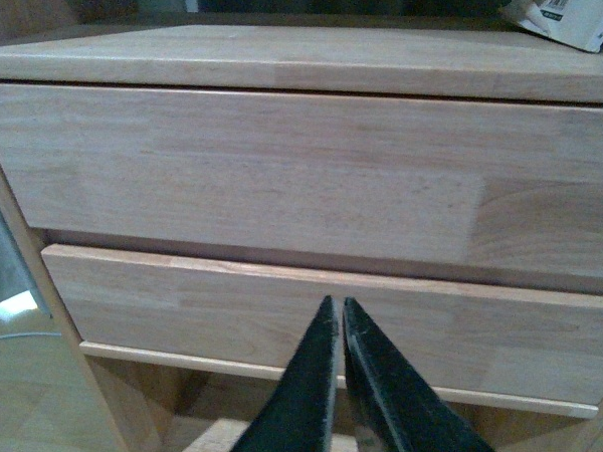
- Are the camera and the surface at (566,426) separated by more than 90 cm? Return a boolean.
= false
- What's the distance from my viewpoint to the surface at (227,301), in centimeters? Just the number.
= 38.1
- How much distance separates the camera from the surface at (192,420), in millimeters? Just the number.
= 752
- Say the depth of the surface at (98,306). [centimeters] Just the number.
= 41.5
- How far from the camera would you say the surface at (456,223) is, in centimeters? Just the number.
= 29.9
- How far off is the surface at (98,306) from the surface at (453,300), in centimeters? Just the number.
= 34.9
